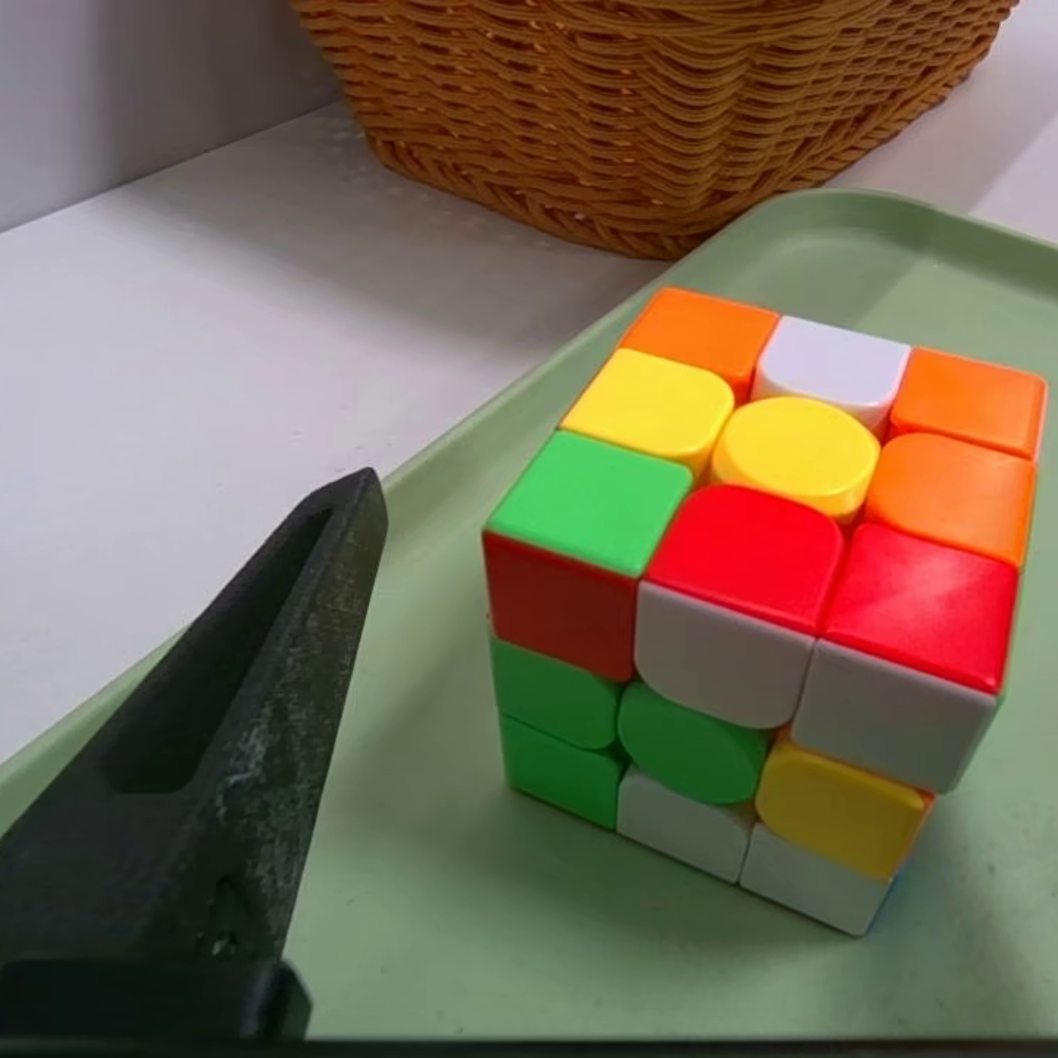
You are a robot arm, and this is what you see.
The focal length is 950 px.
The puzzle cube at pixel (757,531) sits 10 cm from the camera.
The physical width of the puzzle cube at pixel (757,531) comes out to 6 cm.
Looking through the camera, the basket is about 22 cm away.
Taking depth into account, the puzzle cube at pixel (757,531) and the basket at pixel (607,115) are 16 cm apart.
